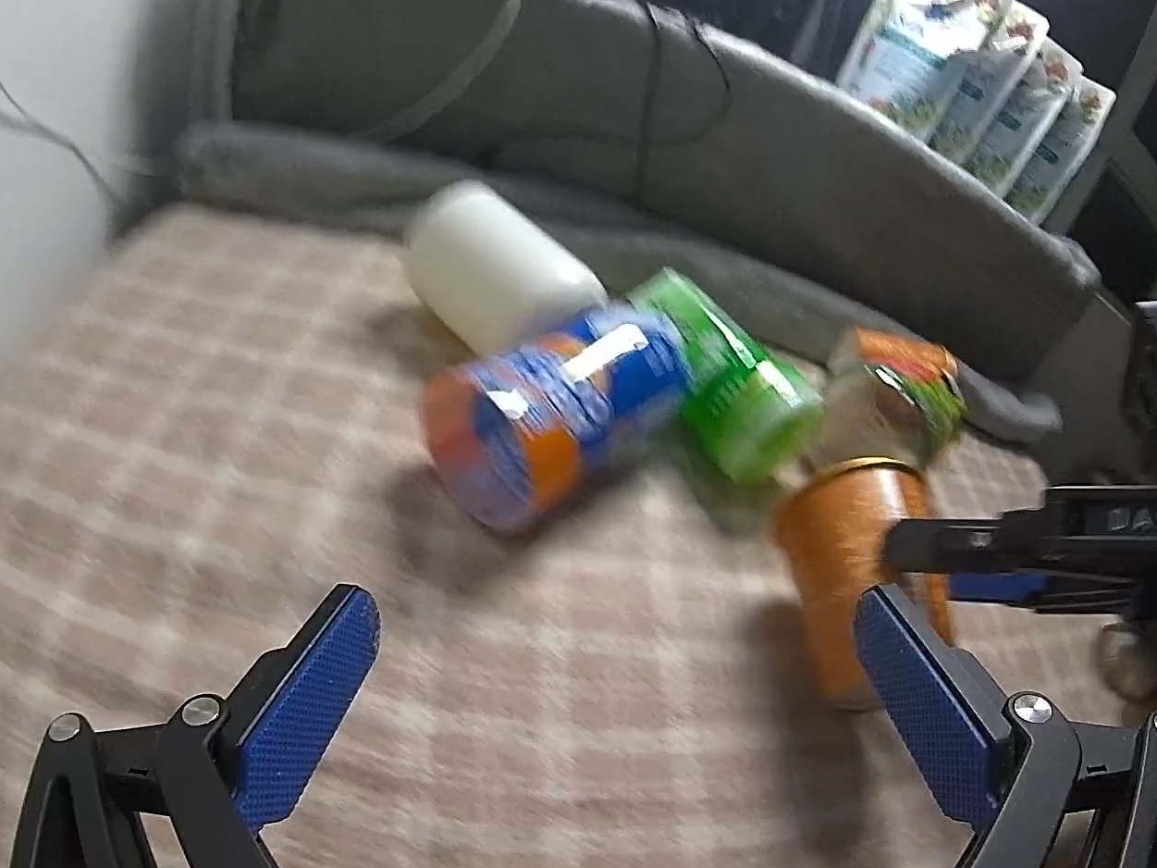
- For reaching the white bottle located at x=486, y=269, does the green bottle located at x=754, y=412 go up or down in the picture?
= up
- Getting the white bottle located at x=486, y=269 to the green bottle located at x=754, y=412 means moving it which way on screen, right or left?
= right
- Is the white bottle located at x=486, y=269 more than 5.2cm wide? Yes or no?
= yes
